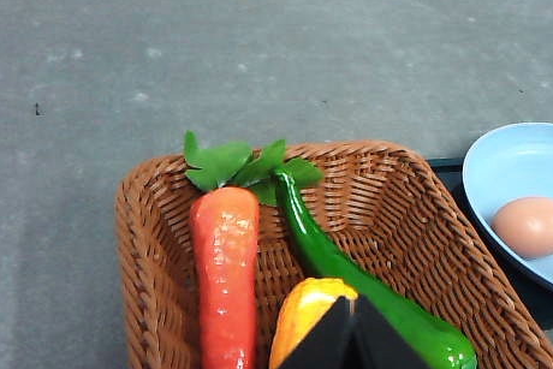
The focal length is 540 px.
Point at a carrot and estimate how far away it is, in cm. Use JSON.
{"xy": [225, 214], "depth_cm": 29.5}
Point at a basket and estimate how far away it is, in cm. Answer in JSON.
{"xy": [382, 202], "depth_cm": 38.3}
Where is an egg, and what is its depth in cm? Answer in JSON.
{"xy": [534, 225], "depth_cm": 39.5}
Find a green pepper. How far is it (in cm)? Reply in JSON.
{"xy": [435, 340], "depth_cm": 29.3}
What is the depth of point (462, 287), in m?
0.324
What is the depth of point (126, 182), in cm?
30.5
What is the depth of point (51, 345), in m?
0.296
